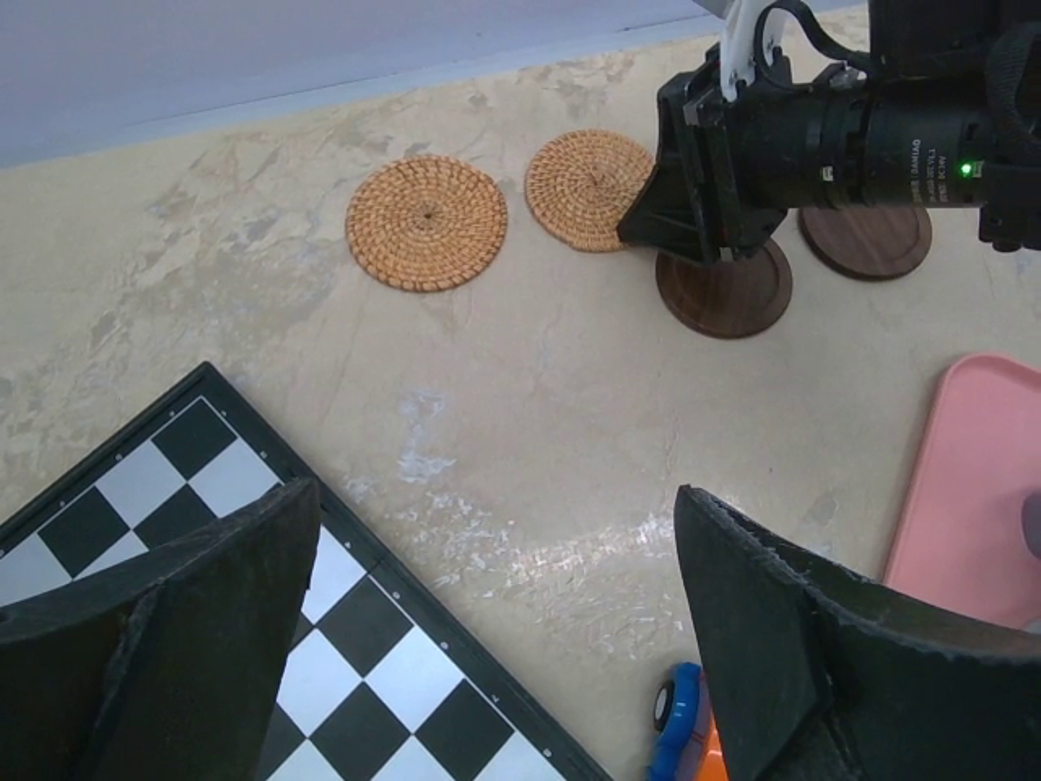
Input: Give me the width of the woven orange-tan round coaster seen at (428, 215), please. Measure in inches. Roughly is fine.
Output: 4
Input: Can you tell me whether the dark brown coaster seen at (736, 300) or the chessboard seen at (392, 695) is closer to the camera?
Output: chessboard
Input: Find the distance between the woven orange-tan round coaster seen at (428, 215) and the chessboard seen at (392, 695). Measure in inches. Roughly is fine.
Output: 11
